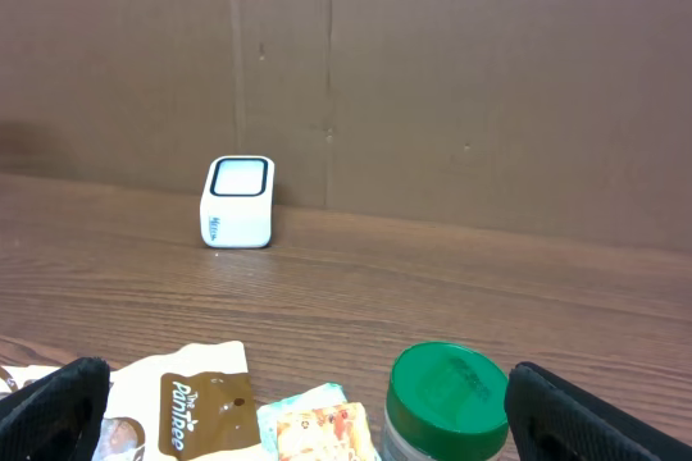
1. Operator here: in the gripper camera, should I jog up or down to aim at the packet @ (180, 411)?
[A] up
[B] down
B
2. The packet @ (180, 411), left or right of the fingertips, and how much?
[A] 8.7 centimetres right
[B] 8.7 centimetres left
B
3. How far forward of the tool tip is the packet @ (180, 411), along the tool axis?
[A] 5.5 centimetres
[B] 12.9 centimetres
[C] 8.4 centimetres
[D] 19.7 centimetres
B
